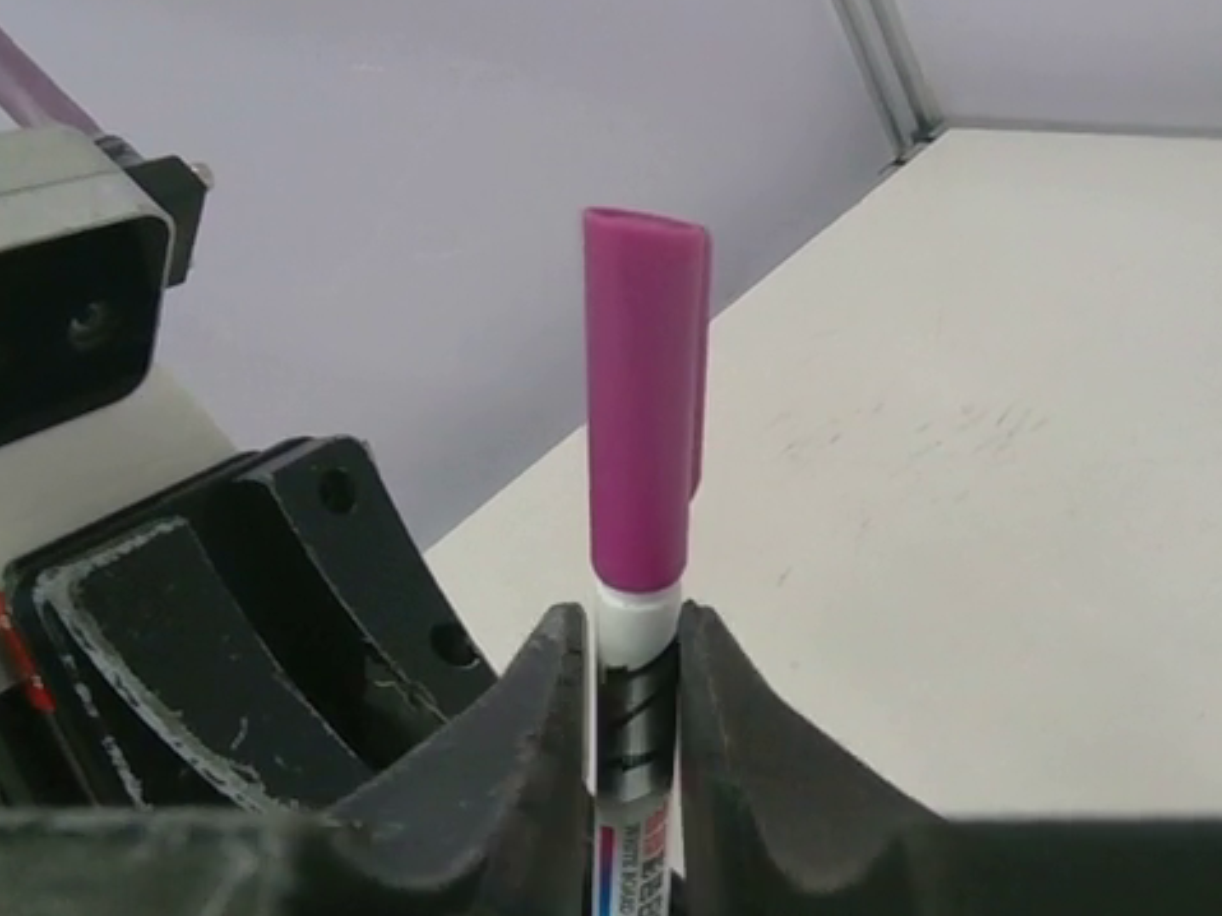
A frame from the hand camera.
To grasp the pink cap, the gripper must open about 0.4 inches.
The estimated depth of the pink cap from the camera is 4.0 inches.
